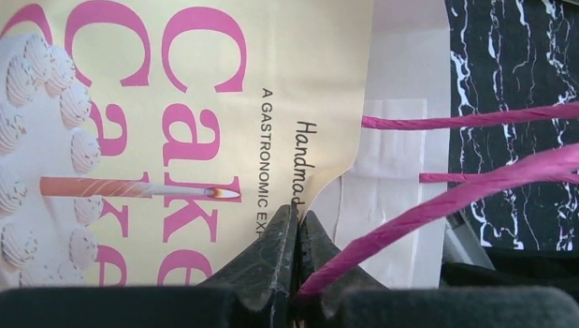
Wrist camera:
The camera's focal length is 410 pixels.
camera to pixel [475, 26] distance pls About 46.6 centimeters.
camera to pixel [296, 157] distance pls About 14.6 centimeters.
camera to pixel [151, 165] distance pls About 14.4 centimeters.
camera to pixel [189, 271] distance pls About 14.5 centimeters.
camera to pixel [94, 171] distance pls About 14.1 centimeters.
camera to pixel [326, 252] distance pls About 10.0 centimeters.
